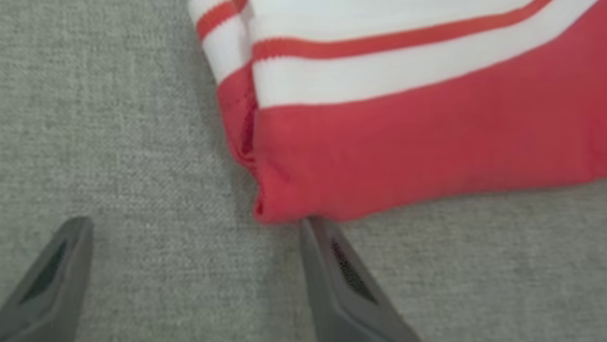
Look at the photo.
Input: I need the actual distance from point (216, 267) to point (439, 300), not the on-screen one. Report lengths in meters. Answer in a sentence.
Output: Point (439, 300) lies at a distance from point (216, 267) of about 0.048 meters.
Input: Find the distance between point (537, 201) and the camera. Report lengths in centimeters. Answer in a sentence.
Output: From the lens, point (537, 201) is about 13.6 centimeters away.
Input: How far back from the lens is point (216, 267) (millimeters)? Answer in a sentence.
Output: From where the picture was taken, point (216, 267) is about 99 millimeters away.
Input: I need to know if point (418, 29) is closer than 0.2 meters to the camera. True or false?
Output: True
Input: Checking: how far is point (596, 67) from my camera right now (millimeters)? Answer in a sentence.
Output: The distance between the lens and point (596, 67) is 149 millimeters.
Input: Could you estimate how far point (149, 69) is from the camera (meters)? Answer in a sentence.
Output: Seen from the camera, point (149, 69) lies at a depth of 0.111 meters.
